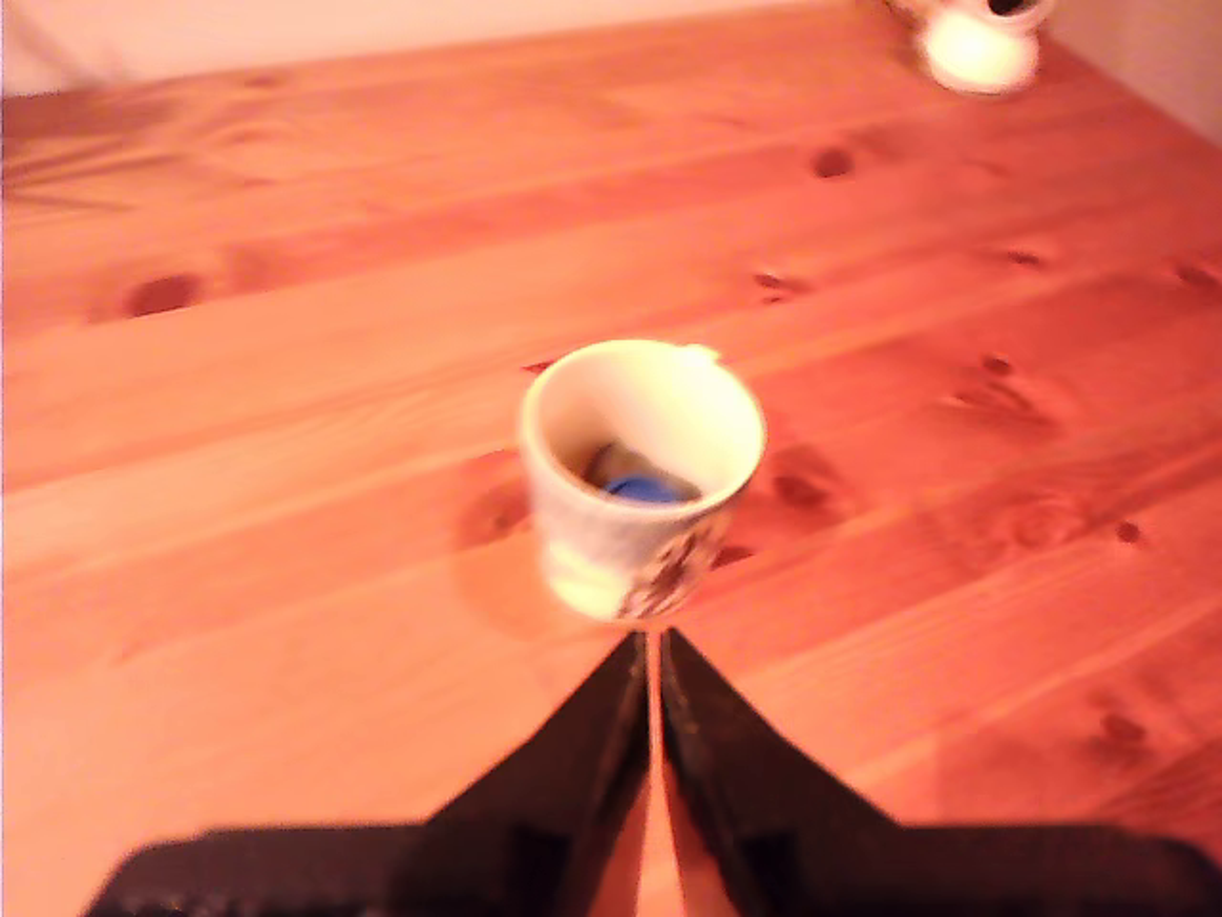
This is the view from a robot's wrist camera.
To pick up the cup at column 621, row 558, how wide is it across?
7.4 centimetres
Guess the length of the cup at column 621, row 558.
10.5 centimetres
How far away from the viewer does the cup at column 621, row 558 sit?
29.4 centimetres
